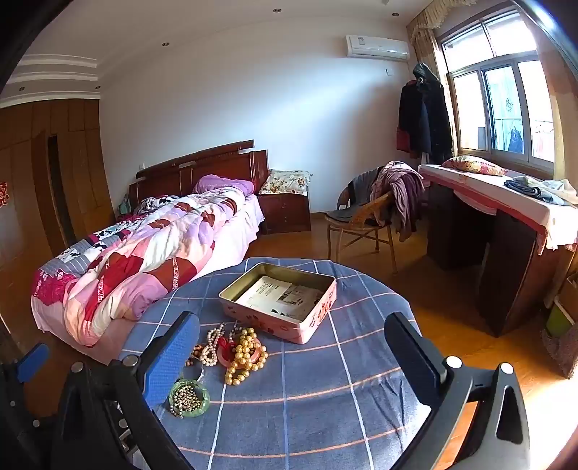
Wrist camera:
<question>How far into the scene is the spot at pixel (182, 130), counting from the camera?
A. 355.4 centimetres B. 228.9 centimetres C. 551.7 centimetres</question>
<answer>B. 228.9 centimetres</answer>
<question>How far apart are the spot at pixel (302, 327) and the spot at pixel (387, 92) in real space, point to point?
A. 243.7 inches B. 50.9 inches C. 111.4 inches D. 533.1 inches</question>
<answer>C. 111.4 inches</answer>
